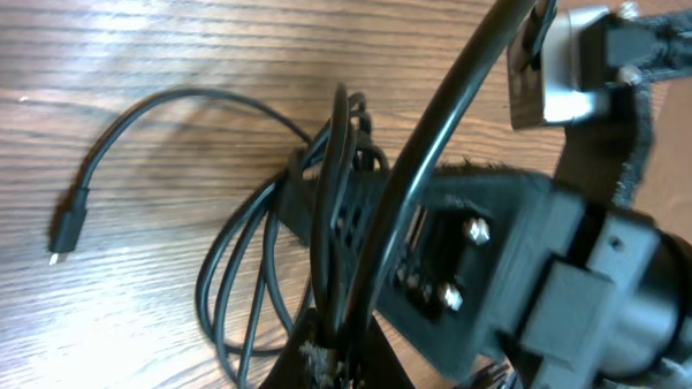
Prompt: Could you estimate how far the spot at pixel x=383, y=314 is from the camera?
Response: I'd say 12.8 cm.

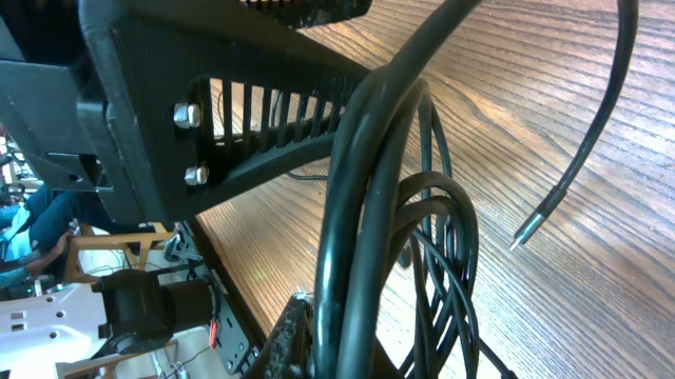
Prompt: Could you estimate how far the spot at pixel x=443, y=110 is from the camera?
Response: I'd say 28.8 cm.

